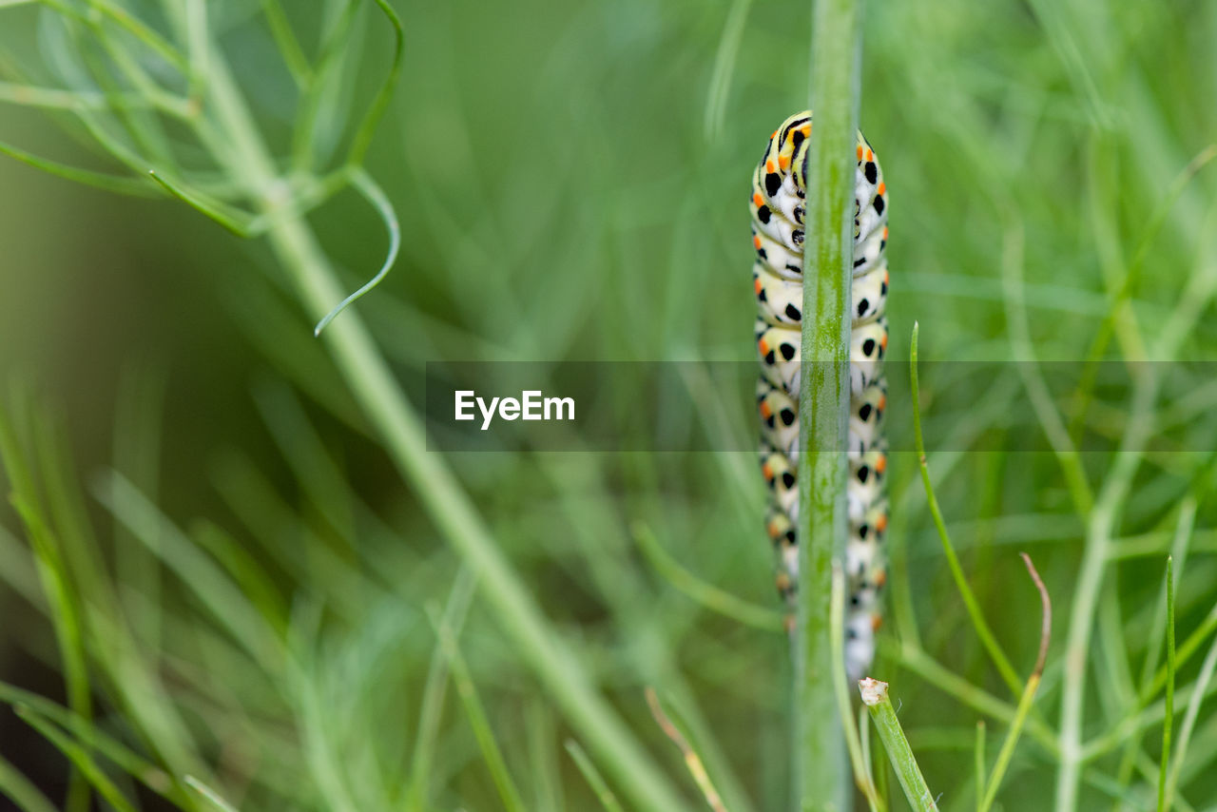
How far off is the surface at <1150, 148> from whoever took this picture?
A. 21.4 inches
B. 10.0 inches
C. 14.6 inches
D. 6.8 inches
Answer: D. 6.8 inches
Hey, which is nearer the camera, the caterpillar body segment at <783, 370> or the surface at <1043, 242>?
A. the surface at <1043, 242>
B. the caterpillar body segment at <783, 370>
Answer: B. the caterpillar body segment at <783, 370>
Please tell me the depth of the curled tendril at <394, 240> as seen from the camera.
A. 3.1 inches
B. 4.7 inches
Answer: B. 4.7 inches
